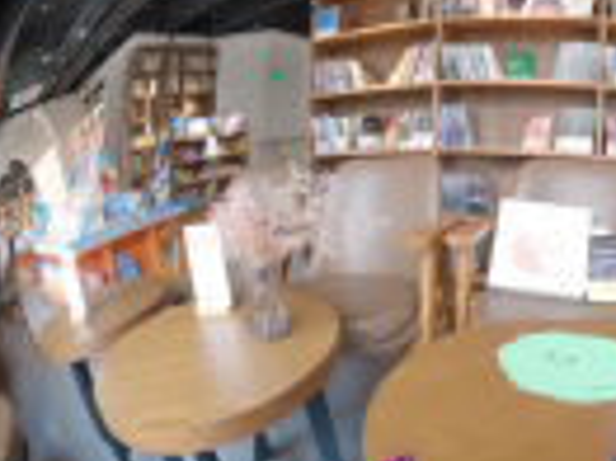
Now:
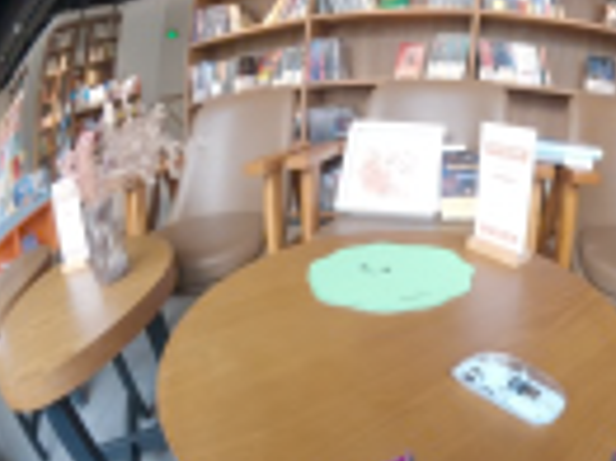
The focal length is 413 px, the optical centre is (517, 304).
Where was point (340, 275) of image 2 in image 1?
[530, 362]
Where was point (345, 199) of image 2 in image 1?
[497, 276]
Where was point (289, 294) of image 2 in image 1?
[486, 377]
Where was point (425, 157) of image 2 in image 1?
[573, 240]
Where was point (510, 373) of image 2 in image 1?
out of view
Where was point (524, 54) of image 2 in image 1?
out of view
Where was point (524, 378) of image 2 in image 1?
out of view
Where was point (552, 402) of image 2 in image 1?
out of view
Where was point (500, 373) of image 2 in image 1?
out of view
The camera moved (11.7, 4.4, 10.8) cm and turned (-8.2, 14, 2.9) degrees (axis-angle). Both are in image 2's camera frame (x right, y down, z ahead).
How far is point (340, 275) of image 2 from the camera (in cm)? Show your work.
Match in image 1: (530, 362)
Lens distortion: too large to triangulate
Estimated depth ≈ 56.9 cm
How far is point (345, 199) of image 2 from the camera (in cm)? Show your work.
Match in image 1: (497, 276)
Lens distortion: too large to triangulate
Estimated depth ≈ 108.9 cm
